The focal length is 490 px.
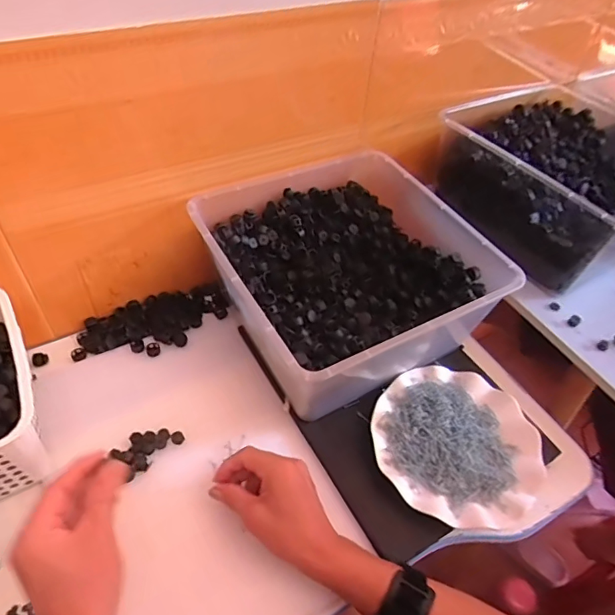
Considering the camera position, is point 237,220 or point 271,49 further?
point 237,220

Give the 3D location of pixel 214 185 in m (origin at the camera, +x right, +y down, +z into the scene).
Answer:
(-0.116, -0.151, 0.603)

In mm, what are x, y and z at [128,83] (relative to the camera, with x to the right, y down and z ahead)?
(-171, -214, 464)

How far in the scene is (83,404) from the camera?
0.574 meters

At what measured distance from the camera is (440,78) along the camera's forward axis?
0.676 metres

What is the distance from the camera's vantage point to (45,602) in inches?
13.22

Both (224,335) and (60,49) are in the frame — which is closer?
(60,49)

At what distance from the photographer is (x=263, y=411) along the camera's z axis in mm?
570

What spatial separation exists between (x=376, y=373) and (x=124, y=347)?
323mm

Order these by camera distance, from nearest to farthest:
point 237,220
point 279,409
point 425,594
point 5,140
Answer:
point 425,594 < point 5,140 < point 279,409 < point 237,220

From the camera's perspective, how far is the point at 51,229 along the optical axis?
551mm

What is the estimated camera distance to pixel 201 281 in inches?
28.40

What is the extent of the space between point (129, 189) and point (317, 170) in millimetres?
250

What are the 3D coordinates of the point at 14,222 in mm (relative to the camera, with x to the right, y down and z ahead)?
(-312, -90, 518)

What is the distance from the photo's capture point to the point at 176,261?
664 mm

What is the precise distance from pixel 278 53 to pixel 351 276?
288 mm

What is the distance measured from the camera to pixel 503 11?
2.108ft

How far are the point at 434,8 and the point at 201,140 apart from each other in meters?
0.331

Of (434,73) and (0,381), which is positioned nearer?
(0,381)

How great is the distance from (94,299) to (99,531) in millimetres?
341

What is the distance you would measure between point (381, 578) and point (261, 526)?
0.371 feet

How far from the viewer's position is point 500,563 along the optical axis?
1034 mm

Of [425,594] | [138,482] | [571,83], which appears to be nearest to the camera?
[425,594]
